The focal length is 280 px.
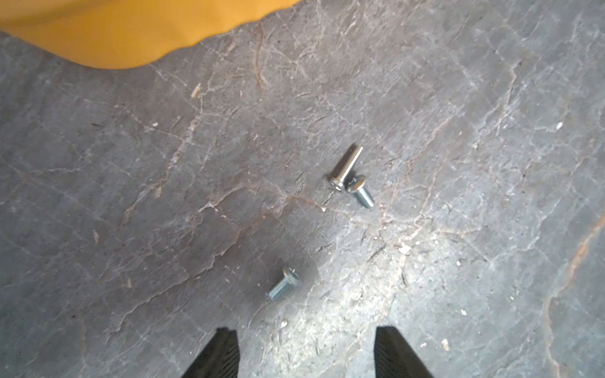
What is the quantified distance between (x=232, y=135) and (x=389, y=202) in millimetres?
84

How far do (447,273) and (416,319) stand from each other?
0.028m

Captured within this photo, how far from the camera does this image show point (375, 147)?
5.51 inches

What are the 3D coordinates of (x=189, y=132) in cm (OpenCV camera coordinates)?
(-5.2, -2.5, 12.7)

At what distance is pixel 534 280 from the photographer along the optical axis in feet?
0.507

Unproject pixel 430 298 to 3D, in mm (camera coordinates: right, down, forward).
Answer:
(68, 55, 146)

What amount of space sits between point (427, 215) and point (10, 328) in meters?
0.200

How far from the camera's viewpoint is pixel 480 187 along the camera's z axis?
0.149 meters

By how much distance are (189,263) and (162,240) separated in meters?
0.016

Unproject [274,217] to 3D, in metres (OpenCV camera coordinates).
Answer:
(-0.013, 0.013, 0.134)

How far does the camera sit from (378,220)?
141 millimetres

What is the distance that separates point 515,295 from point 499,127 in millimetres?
87

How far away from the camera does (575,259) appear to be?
158 millimetres

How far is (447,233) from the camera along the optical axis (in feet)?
0.481

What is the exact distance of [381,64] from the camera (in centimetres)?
13.9

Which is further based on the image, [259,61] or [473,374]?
[473,374]

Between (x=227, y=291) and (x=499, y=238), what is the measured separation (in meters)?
0.147

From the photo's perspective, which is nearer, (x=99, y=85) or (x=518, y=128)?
(x=99, y=85)

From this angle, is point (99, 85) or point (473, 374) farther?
point (473, 374)

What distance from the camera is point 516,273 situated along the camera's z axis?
0.153 metres

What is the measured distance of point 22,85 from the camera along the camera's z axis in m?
0.117
